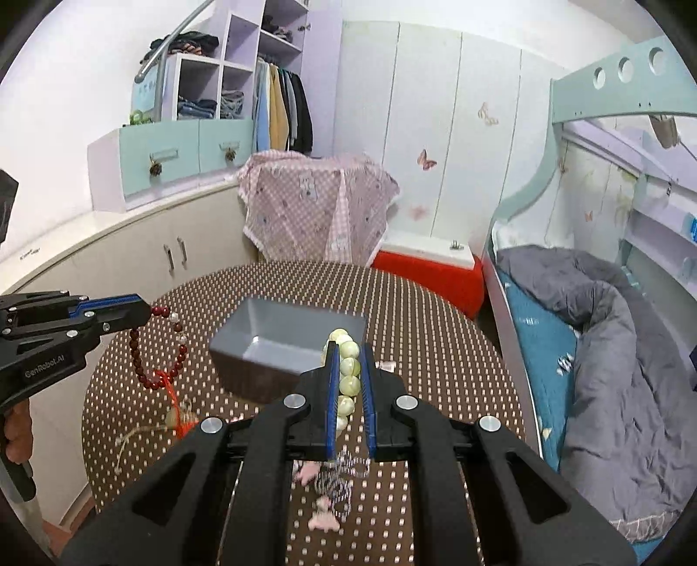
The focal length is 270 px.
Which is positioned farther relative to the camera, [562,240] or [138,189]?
[562,240]

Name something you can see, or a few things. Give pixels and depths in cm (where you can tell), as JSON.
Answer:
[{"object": "bed", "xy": [610, 349]}, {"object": "round table", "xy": [436, 340], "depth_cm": 35.5}, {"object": "pale cream bead bracelet", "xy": [349, 384]}]

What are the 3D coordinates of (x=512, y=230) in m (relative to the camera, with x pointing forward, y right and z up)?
(1.420, 1.019, 0.328)

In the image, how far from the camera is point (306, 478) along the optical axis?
7.11 inches

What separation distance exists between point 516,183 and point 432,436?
69.63 inches

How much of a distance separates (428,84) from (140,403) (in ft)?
5.98

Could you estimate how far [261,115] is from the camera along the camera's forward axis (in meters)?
1.09

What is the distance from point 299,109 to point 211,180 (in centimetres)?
71.0

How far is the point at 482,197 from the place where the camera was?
4.811 feet

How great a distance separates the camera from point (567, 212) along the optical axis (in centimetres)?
127.9

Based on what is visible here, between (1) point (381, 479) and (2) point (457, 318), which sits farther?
(2) point (457, 318)

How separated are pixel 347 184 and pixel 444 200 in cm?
83.0

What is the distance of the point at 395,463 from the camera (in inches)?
7.91

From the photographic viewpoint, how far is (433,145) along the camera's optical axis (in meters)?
1.42

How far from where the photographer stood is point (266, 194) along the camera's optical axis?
3.642 feet

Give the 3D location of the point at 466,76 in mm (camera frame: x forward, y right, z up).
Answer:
(1136, 710, 1239)

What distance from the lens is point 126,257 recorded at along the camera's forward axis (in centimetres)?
60.4

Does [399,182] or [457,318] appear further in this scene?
[399,182]
